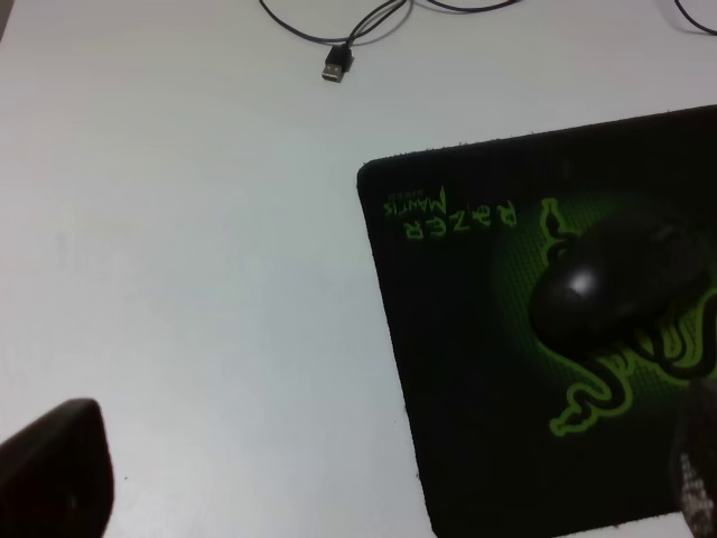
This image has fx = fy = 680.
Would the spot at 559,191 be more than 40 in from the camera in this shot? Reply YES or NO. NO.
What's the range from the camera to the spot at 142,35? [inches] 20.6 in.
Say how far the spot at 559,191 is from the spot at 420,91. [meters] 0.125 m.
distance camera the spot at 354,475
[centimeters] 34.7 cm.
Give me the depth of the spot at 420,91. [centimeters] 48.5 cm.
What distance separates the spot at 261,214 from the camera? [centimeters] 43.4 cm.
